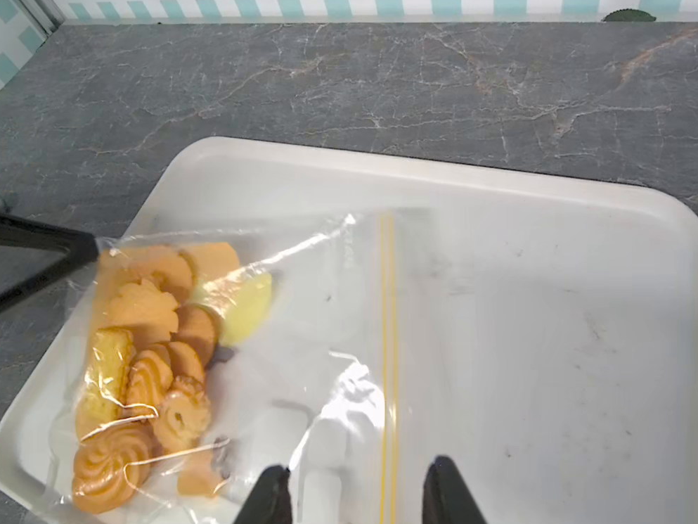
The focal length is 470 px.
Is the left half of the image free of the cookies?
No
Compared with the right side of the image, does the left side show less or more of the cookies?
More
